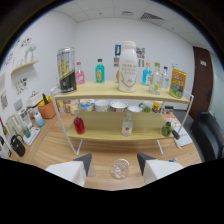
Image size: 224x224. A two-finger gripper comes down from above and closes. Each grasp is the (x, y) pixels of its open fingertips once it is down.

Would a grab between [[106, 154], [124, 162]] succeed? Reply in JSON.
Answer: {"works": false, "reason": "finger_hits_object"}

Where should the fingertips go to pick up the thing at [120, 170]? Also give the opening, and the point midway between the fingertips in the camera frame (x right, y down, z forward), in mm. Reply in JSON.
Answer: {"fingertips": [[109, 167], [131, 171]], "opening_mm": 90, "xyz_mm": [35, 235, 302]}

